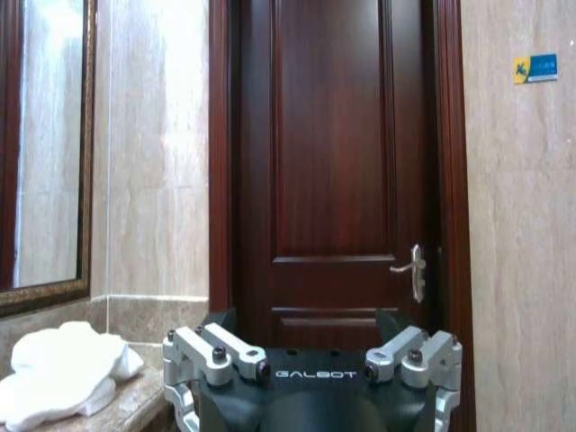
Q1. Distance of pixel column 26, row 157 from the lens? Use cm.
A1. 110.2

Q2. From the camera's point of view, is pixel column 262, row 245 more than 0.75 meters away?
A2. Yes.

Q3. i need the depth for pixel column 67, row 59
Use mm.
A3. 1118

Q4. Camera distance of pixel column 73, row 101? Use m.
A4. 1.111

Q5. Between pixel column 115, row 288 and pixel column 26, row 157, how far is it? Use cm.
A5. 52.0

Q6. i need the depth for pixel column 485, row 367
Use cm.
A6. 88.3

